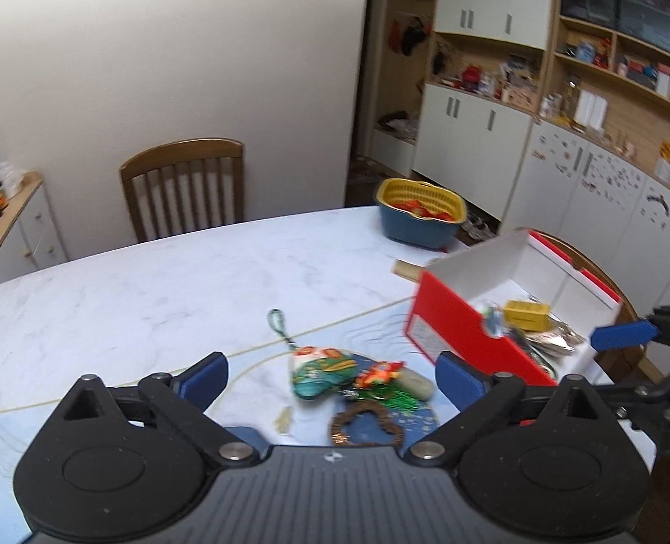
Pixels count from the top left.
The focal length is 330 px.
(1) What's the distance from my viewpoint to the spot at pixel 150,276 in cm?
Solution: roughly 46.7 centimetres
(2) camera to the spot at pixel 142,238 distance pls
Measure in cm.
Solution: roughly 104.1 centimetres
(3) Depth estimate for the spot at pixel 456,140, please. Measure in cm.
Solution: roughly 222.7 centimetres
